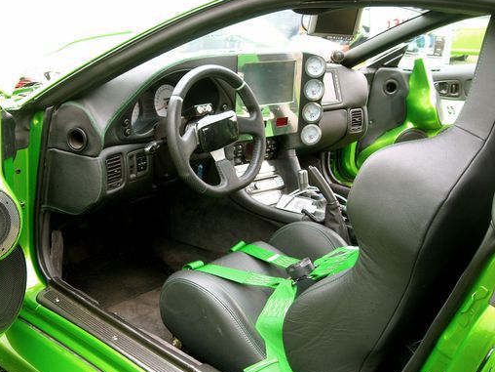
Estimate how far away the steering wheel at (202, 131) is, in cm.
168.5
